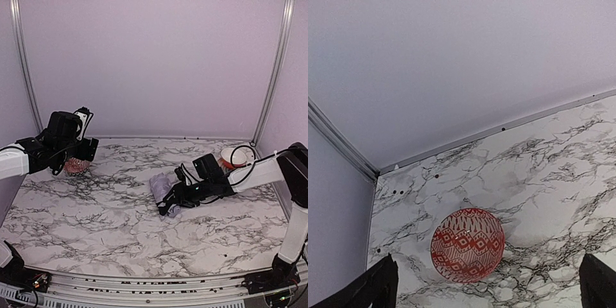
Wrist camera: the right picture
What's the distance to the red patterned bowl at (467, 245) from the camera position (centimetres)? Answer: 34.5
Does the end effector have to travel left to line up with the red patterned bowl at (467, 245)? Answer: yes
